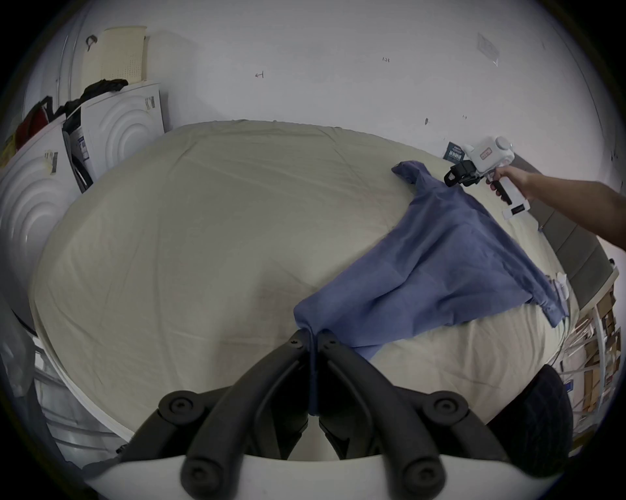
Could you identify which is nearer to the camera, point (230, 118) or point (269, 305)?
point (269, 305)

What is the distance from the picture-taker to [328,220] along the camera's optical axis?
0.280 metres

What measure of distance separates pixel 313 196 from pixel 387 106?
0.935 m

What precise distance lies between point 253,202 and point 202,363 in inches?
9.50

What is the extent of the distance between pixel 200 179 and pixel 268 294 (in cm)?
30.3

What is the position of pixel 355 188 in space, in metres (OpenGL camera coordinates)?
(0.086, 0.126, -0.358)

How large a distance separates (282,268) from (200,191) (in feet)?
0.771

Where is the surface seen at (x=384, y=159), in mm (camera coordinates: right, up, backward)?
(238, 308, -542)

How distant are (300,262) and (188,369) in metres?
0.174

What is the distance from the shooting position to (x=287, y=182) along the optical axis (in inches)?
13.35

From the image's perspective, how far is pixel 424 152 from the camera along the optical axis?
842 millimetres

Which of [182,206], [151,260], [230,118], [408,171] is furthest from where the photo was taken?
[230,118]

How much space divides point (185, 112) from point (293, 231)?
1252 mm

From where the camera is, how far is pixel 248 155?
41.5cm

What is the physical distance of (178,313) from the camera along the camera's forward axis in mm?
159

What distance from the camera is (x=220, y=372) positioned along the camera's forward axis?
13.3 centimetres

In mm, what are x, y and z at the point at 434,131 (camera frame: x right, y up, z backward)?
(750, 745, -829)

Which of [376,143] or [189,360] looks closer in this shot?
[189,360]

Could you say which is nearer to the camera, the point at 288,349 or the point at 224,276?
the point at 288,349

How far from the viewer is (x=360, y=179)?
0.392m

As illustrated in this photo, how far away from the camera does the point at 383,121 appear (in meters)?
0.836

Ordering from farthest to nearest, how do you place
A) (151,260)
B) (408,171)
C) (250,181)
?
(408,171)
(250,181)
(151,260)

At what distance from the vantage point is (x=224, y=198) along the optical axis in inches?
11.40
